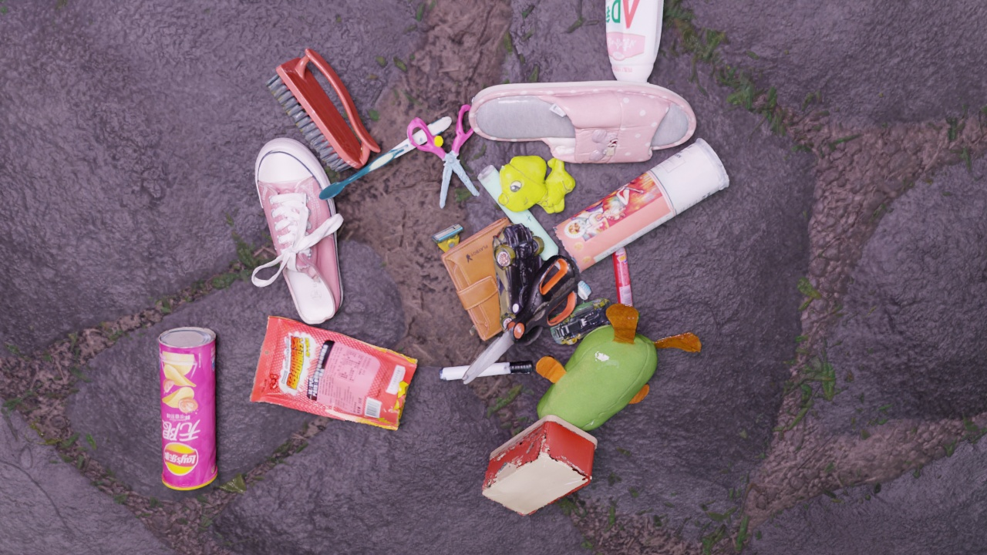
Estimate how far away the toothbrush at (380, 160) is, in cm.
85.9
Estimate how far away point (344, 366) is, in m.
0.914
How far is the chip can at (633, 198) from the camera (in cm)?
89.7
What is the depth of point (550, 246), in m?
0.910
